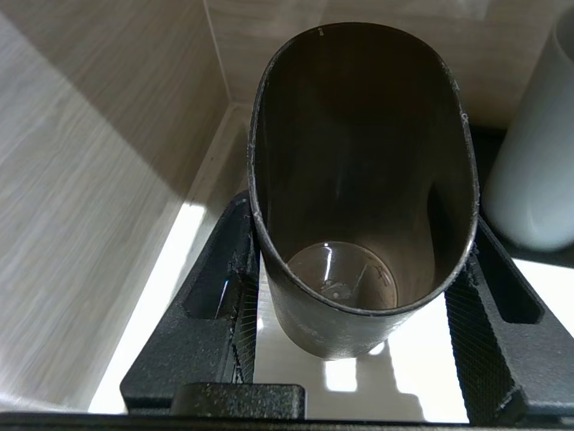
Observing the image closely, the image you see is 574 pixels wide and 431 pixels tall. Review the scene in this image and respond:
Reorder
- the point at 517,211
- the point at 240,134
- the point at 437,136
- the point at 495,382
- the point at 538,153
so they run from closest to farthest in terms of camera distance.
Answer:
1. the point at 495,382
2. the point at 437,136
3. the point at 538,153
4. the point at 517,211
5. the point at 240,134

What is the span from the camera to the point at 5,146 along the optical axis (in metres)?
0.14

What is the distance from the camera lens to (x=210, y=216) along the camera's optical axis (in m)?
0.28

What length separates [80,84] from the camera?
0.17 meters

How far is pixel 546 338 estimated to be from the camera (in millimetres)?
60

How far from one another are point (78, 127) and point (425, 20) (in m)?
0.21

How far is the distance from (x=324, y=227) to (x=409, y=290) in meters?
0.04

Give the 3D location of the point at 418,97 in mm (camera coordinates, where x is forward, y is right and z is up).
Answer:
(97, 34, 30)

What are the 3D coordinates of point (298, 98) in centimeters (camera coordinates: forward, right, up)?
(10.4, 0.3, 3.1)

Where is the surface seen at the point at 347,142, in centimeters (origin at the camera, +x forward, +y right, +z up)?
(11.8, 1.8, 2.2)

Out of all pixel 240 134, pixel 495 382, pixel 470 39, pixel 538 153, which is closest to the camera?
pixel 495 382

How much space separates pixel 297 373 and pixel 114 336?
106 millimetres

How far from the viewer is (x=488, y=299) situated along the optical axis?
2.67 inches

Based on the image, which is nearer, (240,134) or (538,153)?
(538,153)

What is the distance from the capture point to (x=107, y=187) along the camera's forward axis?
0.644 feet

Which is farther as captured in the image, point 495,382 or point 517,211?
point 517,211

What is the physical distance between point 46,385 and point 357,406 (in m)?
0.14

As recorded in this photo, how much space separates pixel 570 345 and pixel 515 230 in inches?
7.05

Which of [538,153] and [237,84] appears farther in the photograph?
[237,84]

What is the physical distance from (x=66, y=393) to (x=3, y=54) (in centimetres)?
14.8

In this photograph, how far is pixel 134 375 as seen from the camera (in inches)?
2.33

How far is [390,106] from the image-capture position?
105 millimetres

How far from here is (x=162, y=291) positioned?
0.813 ft
